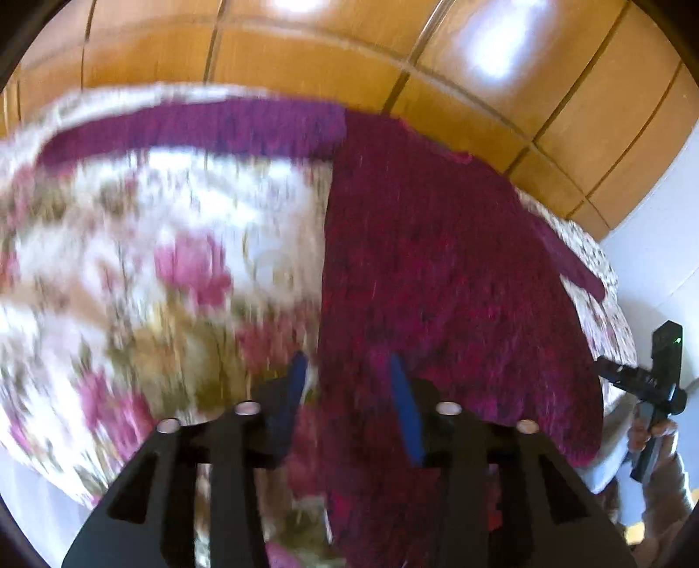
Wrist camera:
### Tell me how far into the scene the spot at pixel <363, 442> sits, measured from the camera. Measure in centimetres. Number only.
13.6

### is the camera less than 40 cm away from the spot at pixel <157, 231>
Yep.

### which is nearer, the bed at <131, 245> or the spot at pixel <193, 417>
spot at pixel <193, 417>

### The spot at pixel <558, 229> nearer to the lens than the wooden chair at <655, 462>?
Not visible.

